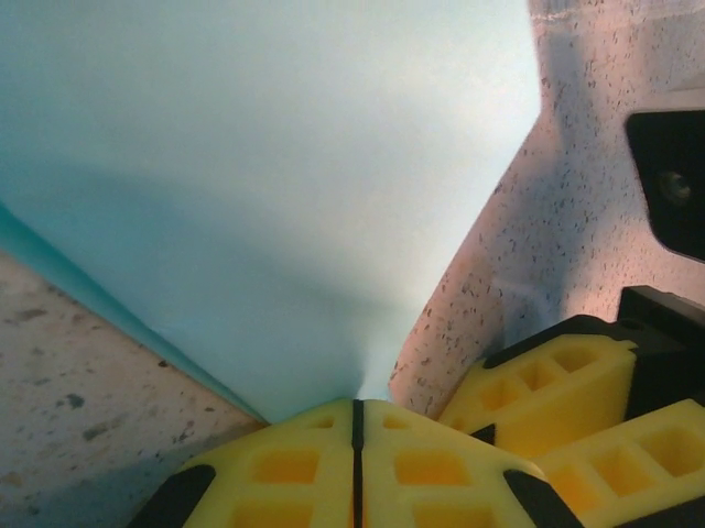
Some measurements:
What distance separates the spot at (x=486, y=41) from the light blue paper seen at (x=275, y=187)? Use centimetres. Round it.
Looks like 7 centimetres.

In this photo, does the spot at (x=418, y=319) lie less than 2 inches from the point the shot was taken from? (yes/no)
no

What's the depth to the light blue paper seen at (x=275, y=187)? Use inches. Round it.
About 3 inches from the camera.

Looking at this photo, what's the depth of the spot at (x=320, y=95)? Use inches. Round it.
The camera is 3 inches from the spot at (x=320, y=95).

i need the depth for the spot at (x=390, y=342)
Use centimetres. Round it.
Depth: 10 centimetres.

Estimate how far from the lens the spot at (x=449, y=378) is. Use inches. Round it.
It's about 5 inches away.

